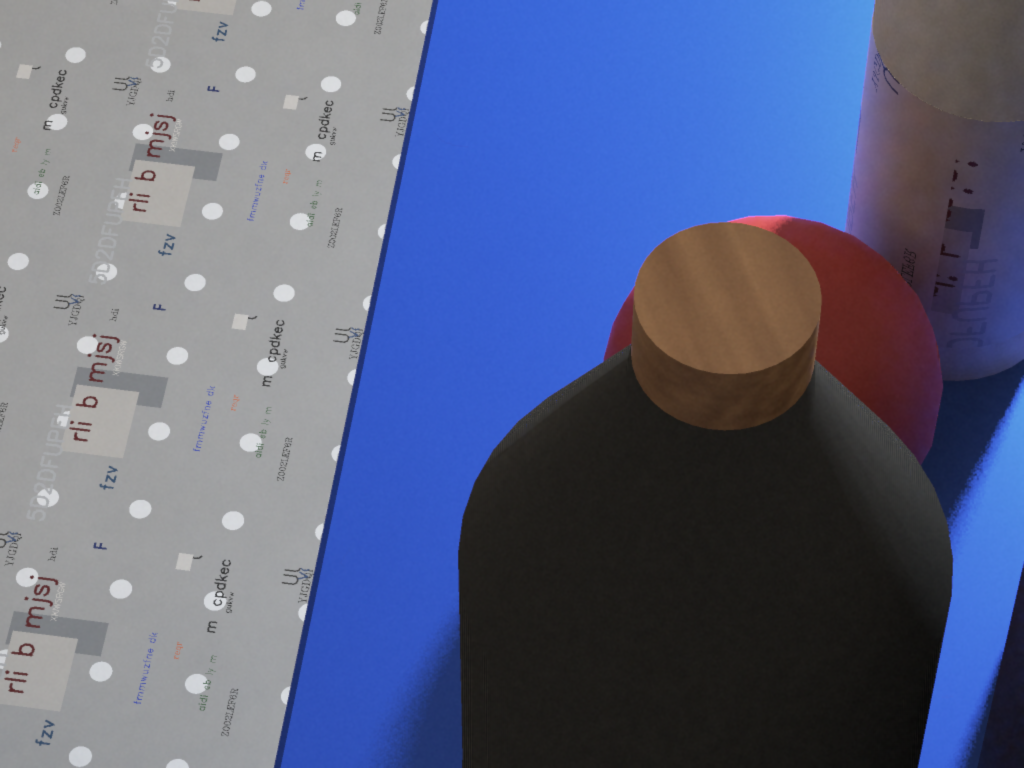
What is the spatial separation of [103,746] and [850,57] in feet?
3.151

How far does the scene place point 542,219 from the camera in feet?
3.184

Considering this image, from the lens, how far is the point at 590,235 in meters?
0.967

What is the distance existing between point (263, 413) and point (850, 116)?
1.027 meters

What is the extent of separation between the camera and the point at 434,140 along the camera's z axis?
986mm

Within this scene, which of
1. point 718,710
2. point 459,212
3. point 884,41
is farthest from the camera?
point 459,212

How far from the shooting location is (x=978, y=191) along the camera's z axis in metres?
0.874

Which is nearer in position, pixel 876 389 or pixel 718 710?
pixel 718 710

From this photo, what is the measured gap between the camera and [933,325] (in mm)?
922

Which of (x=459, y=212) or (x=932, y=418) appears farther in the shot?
(x=459, y=212)

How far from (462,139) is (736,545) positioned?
409mm

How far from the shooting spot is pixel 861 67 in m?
1.001

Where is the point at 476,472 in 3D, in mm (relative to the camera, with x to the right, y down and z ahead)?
(-9, 23, 924)

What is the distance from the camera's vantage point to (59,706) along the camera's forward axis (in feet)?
6.174

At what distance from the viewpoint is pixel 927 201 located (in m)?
0.882

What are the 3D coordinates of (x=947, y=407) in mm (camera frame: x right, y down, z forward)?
(114, 6, 936)

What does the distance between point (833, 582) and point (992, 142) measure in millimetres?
278

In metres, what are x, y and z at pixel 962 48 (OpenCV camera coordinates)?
(0.105, -0.078, 0.835)

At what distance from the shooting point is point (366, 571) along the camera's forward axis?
90.7cm

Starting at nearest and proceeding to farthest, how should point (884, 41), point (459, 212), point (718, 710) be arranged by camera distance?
1. point (718, 710)
2. point (884, 41)
3. point (459, 212)

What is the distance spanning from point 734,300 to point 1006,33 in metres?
0.279

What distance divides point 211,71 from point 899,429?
1.305 m

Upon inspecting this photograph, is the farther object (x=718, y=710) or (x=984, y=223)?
(x=984, y=223)
